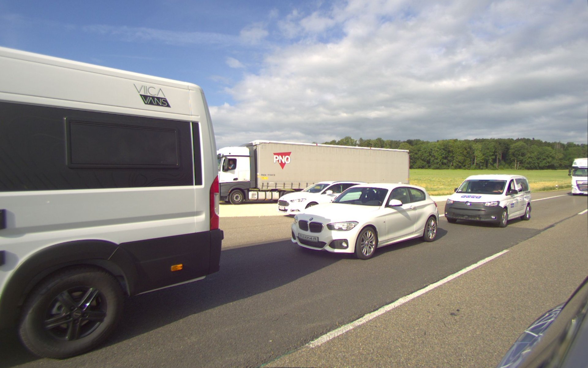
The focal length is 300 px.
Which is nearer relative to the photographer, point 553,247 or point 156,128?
point 156,128

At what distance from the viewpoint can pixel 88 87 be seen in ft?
8.79

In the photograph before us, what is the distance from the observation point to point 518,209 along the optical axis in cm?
1081

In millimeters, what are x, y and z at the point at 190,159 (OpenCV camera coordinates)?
(-1052, -217, 3216)

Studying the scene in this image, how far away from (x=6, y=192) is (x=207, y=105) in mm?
1881

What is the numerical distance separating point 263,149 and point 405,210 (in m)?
14.4

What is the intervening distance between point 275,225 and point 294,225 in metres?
3.59

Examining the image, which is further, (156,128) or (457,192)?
(457,192)

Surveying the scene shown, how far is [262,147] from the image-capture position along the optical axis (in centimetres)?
1978

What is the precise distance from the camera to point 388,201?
21.2 ft

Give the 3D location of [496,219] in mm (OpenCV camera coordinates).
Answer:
(6608, 1189, 9741)

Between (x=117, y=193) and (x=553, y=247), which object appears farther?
(x=553, y=247)

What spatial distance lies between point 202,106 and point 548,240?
885 cm

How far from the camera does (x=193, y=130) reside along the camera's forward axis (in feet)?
10.7

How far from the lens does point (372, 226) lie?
19.9 ft

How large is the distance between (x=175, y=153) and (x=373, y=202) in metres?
4.48

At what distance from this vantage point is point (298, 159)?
21.2 metres

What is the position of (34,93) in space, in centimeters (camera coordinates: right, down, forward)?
(-204, -67, 243)

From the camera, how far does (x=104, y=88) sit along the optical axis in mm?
2767

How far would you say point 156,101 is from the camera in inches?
119

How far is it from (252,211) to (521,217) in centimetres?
1174

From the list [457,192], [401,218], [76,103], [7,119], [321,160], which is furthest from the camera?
[321,160]

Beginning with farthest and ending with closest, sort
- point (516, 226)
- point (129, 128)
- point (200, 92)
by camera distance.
point (516, 226), point (200, 92), point (129, 128)
